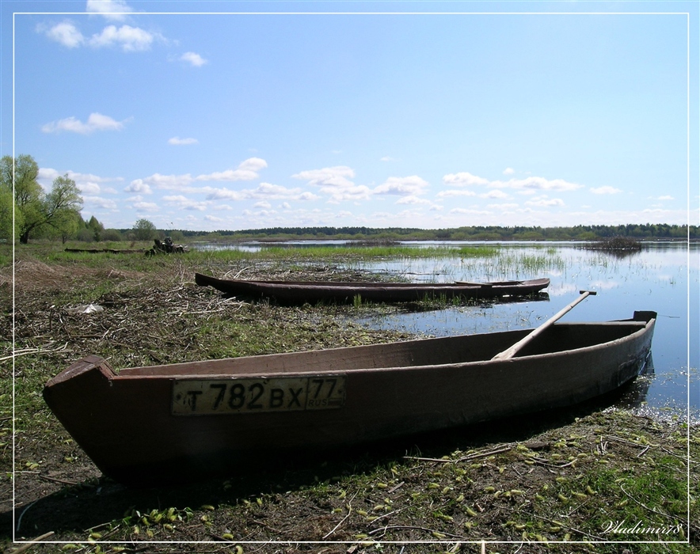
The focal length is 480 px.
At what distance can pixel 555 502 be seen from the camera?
2.82 m

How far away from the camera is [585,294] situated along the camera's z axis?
27.3 ft

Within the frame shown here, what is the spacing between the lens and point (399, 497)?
285 centimetres

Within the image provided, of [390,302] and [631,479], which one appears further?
[390,302]

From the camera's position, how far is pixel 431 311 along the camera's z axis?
34.2ft

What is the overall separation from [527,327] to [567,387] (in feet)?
15.7

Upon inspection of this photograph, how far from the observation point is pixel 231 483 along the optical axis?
9.70ft

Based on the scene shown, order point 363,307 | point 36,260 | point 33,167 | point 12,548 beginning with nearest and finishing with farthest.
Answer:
1. point 12,548
2. point 363,307
3. point 36,260
4. point 33,167

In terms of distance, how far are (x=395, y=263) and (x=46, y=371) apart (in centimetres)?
1868

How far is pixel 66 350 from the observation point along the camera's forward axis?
5.52 m

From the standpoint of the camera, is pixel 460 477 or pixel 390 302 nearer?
pixel 460 477

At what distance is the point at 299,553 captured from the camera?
7.71 ft

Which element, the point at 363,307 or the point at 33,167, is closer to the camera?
the point at 363,307

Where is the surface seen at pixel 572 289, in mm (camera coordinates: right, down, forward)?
(6588, 364, 14328)

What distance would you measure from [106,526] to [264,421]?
96 cm

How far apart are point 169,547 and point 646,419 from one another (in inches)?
164

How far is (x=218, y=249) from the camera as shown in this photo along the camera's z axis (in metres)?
28.5

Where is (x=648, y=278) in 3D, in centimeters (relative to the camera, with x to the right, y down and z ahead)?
(990, 7, 1605)

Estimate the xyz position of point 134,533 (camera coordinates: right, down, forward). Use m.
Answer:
(-1.10, 1.31, 2.47)

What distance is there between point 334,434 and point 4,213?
29.8m

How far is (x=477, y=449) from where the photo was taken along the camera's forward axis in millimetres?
3555

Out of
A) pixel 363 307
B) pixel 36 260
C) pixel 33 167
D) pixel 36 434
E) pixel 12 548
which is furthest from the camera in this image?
pixel 33 167

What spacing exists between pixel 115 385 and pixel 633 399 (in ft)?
16.6
